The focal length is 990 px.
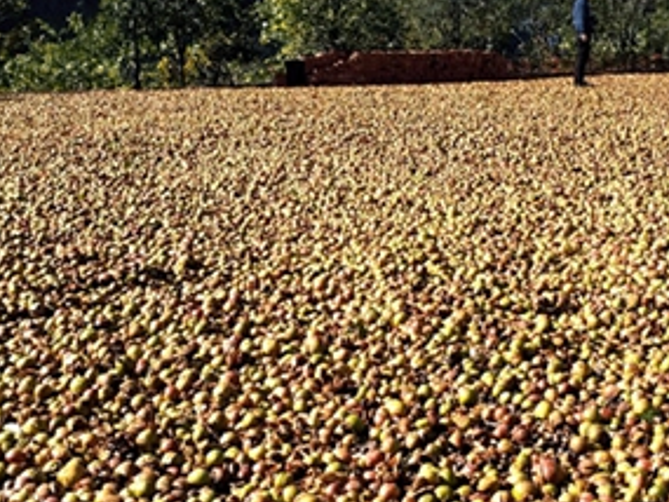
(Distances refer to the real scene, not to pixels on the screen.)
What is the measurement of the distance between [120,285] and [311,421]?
8.40 ft

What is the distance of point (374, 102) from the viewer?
16.7 m

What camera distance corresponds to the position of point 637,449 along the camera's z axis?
13.0ft

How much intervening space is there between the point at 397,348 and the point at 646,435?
1.49m

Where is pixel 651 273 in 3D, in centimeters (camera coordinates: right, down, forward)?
(199, 14, 622)

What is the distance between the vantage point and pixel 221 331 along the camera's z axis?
5.64m

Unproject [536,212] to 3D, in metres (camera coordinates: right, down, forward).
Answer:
(1.66, -0.32, 8.11)

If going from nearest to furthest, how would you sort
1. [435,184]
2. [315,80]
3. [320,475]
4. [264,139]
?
[320,475] < [435,184] < [264,139] < [315,80]

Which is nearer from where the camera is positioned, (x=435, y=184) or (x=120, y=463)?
(x=120, y=463)

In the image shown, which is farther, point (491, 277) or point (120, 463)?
point (491, 277)

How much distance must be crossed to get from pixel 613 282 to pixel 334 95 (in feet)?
41.1

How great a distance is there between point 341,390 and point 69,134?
9.57 metres

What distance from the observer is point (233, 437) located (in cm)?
434

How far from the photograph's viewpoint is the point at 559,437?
4161mm

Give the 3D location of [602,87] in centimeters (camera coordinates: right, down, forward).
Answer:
(496, -303, 1818)

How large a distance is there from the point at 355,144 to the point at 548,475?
338 inches

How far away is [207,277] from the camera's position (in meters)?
6.65

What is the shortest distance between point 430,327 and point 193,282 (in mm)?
1850

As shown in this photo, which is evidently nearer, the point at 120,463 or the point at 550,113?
the point at 120,463

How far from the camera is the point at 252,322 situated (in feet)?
18.8

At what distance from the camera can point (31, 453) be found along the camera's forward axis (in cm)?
431

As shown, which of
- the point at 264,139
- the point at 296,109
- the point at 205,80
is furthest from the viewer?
the point at 205,80

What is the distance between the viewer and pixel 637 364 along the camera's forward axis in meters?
4.76
